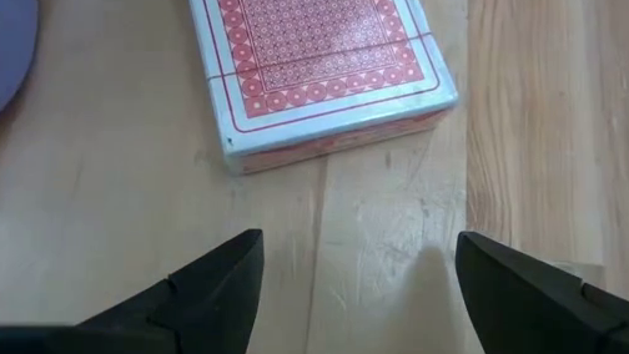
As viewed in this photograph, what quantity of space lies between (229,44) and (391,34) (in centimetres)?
4.7

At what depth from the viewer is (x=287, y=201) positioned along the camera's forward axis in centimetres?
12.1

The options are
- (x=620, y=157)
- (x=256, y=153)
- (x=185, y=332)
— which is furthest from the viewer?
(x=620, y=157)

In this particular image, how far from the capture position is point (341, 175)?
124 mm

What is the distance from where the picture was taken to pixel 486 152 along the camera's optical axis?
129 mm

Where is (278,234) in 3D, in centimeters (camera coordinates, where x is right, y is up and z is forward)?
(-1.0, -1.7, 11.8)

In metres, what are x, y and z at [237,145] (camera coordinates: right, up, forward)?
(-0.020, 0.008, 0.106)

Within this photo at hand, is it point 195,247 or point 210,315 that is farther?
point 195,247

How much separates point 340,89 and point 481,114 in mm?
52

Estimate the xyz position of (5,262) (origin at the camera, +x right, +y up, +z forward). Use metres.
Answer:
(-0.085, -0.023, 0.112)

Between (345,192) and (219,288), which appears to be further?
(345,192)

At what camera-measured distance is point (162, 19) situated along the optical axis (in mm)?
136

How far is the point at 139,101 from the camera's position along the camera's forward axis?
0.127 m

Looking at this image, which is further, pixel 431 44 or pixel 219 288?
pixel 431 44

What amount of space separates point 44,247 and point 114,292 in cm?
2.4

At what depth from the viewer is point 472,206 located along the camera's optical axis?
12.3 cm

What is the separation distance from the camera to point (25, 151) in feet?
0.397

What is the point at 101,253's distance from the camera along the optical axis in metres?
0.114

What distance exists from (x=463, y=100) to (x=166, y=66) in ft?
0.321

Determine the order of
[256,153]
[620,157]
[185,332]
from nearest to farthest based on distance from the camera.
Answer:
[185,332]
[256,153]
[620,157]

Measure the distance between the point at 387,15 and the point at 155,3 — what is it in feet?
0.257

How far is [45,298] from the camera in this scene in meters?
0.110
